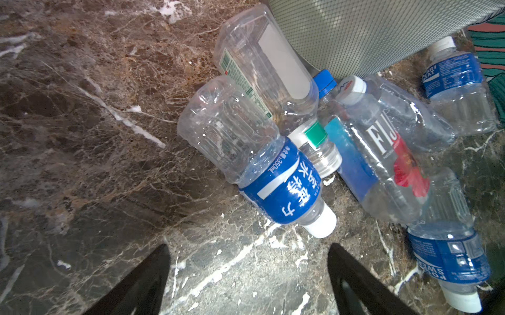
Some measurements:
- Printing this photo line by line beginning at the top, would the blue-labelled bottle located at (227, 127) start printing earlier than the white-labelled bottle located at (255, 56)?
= no
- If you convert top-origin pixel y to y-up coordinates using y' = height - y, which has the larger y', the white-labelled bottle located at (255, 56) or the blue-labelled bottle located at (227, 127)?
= the white-labelled bottle
